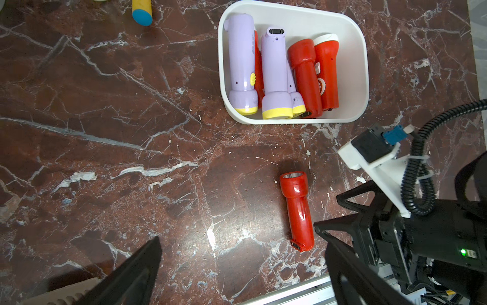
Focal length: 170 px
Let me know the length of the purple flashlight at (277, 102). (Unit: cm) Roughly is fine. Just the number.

12

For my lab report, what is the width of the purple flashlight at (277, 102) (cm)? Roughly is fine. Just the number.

4

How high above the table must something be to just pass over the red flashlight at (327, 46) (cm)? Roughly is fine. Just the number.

5

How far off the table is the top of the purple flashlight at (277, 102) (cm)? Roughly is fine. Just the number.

8

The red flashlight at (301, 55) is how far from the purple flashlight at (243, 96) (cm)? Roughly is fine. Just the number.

13

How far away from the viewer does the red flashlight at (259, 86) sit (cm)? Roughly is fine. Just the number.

27

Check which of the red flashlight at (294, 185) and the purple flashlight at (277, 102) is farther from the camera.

red flashlight

